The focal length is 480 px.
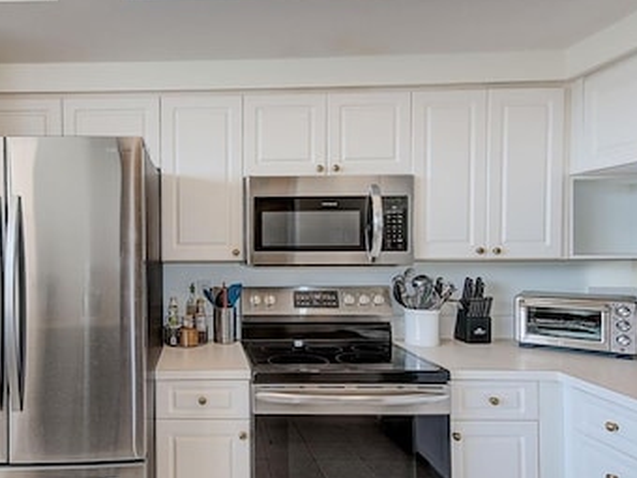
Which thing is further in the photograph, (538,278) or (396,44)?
(538,278)

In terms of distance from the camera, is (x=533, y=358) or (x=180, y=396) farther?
(x=533, y=358)

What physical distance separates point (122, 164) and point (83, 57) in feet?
2.99

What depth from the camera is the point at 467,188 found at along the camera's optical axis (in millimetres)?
2586

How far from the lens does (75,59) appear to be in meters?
2.12

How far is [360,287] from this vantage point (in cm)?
265

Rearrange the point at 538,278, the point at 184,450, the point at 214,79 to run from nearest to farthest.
the point at 184,450, the point at 214,79, the point at 538,278

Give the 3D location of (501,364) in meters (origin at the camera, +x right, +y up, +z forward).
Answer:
(0.72, -0.53, 2.20)

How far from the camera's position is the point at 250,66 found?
2331mm

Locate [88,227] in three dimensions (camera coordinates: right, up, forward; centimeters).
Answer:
(-78, 4, 152)

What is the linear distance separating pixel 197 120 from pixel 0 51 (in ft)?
3.09

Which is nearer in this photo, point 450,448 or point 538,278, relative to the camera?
point 450,448

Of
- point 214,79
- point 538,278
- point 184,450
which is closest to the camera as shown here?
point 184,450

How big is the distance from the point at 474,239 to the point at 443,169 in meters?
0.37

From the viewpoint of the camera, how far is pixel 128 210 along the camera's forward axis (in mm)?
1569

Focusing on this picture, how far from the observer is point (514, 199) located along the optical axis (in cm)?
263

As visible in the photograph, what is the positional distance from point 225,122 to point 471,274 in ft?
5.08

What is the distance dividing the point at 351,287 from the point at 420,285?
1.10ft

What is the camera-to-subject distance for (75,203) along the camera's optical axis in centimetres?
151

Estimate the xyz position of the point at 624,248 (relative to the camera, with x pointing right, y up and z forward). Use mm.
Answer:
(1424, -59, 2749)

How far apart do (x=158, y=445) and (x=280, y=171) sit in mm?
1373

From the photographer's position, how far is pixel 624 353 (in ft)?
7.81

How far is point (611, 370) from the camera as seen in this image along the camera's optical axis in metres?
2.18
